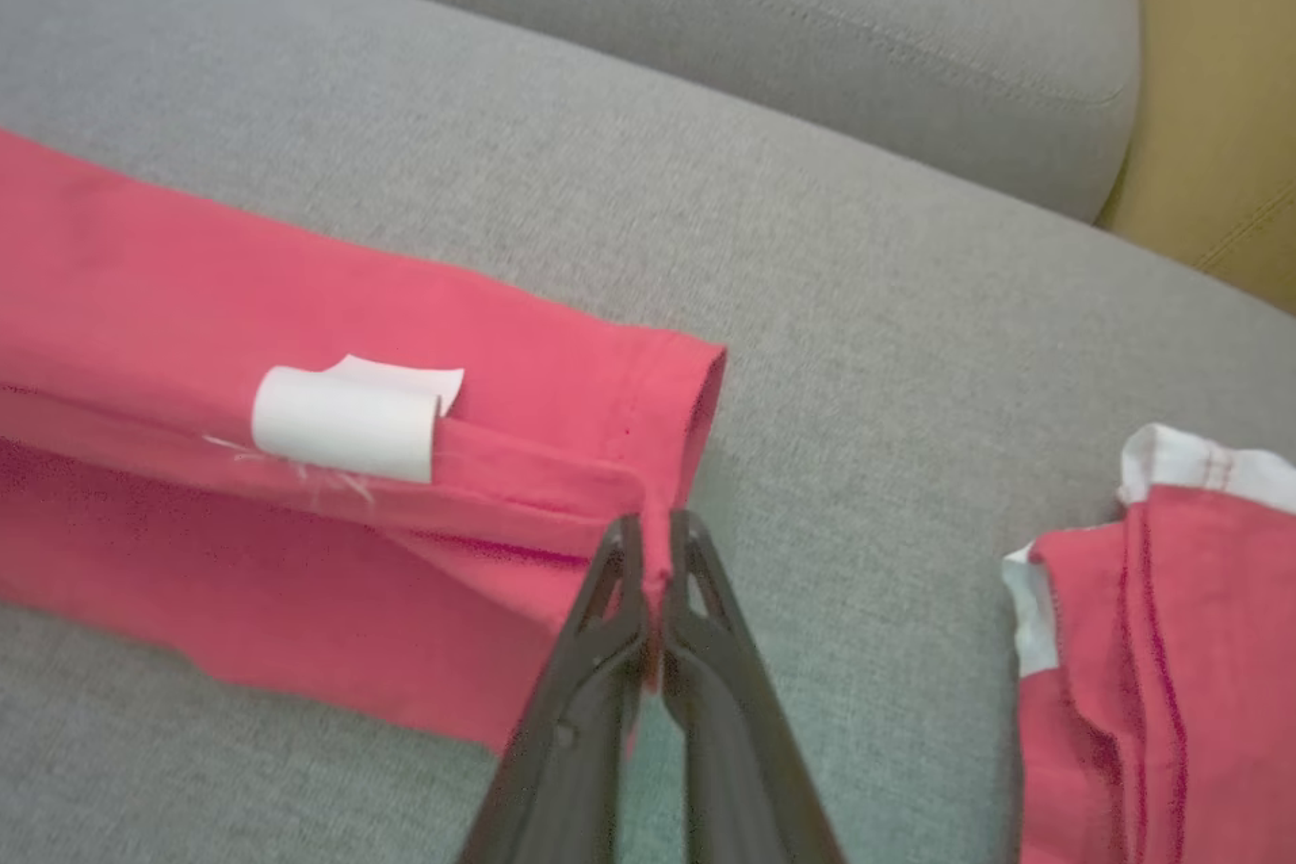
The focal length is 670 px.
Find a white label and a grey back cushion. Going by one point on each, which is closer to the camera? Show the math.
White label: at (350, 420), depth ≈ 10.1 cm
Grey back cushion: at (794, 35), depth ≈ 38.6 cm
Depths: 10.1 < 38.6
Answer: white label
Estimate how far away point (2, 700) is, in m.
0.137
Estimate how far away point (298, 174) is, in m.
0.210
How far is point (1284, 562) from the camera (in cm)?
14.7
